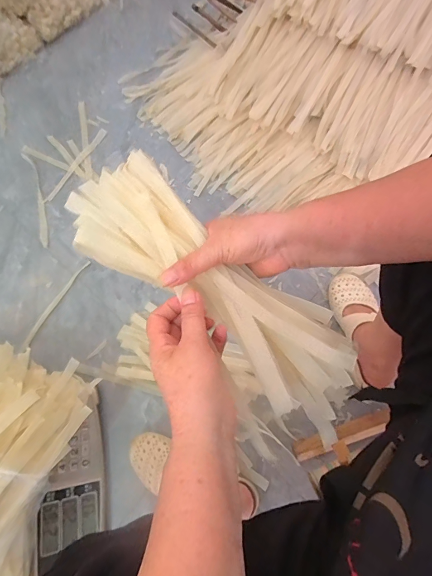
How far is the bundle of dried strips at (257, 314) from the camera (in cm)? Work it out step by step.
Endpoints: (88, 182), (343, 398)
Physical size: about 32.5 cm
Size in pixels = sqrt((343 - 88)^2 + (398 - 182)^2) = 334 px
Focal length: about 340 px
Distance from the camera = focal length * physical size / size in pixels = 340 * 32.5 / 334 = 33.1 cm
